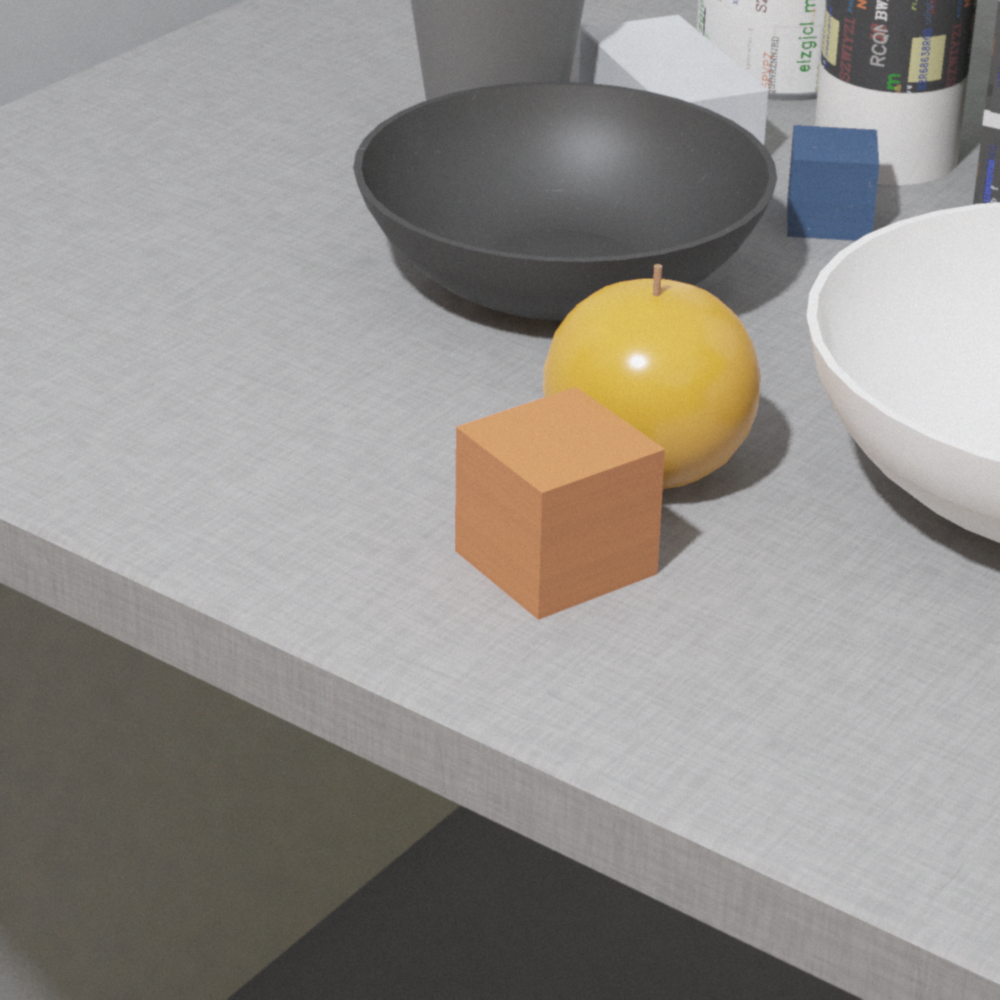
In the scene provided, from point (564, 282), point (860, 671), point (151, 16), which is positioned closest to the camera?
point (860, 671)

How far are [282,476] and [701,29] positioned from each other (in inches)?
14.82

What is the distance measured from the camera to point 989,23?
120.3 centimetres

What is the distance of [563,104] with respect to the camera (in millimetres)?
1020

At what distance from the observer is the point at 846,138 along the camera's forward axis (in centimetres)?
101.1

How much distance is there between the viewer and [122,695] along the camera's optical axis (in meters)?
1.494

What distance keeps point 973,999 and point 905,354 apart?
0.934 ft

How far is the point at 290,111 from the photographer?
1.105 metres

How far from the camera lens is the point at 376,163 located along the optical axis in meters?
0.972

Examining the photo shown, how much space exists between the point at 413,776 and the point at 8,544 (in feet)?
0.546

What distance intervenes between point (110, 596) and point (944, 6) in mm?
421

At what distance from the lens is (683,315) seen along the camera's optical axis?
2.689 feet

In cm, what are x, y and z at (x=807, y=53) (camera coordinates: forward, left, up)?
(110.9, -13.1, 19.1)

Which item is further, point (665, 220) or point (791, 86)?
point (791, 86)

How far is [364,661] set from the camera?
767mm

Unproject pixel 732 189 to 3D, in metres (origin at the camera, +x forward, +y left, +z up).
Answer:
(0.980, -0.088, 0.117)

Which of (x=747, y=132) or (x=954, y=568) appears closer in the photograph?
(x=954, y=568)
